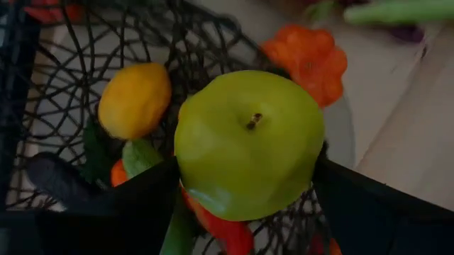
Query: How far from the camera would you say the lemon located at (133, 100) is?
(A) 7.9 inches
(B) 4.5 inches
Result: (A) 7.9 inches
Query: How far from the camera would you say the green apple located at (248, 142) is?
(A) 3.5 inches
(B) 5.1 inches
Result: (A) 3.5 inches
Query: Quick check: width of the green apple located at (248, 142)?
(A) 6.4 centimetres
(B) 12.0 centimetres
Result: (A) 6.4 centimetres
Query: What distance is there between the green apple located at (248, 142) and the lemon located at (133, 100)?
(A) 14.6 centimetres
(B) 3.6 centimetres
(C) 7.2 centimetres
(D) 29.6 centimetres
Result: (A) 14.6 centimetres
